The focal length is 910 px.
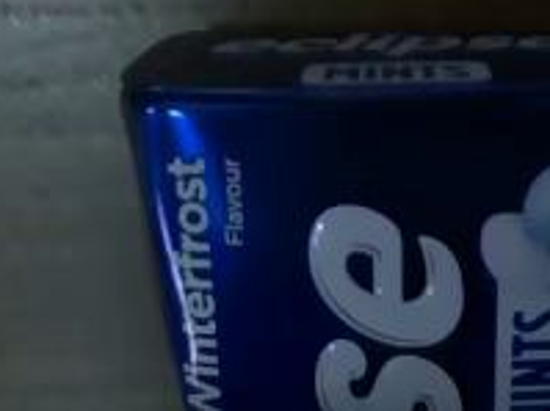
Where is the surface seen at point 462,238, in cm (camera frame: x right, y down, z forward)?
(1.3, 0.2, 6.1)

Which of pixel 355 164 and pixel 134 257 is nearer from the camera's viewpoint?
pixel 355 164

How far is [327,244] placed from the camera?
0.062 m

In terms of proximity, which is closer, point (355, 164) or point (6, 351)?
point (355, 164)

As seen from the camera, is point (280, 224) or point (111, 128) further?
point (111, 128)

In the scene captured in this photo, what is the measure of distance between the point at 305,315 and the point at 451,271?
1.1 cm

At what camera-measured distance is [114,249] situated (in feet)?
0.296

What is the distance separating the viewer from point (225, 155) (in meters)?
0.063

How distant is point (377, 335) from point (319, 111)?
0.016m

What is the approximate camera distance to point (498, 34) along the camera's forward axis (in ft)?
0.245

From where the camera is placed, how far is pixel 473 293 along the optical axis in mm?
61

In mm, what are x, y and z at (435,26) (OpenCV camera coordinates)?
(14, -16, 79)

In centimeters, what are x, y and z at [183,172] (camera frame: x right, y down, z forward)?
(-0.6, -0.2, 6.4)

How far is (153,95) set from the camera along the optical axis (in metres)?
0.064

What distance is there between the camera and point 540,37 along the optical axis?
0.237 ft

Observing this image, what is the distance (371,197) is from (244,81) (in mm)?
12

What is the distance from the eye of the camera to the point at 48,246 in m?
0.090

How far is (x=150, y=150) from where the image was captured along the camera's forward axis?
6.5cm

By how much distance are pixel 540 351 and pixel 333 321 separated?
1.5 cm
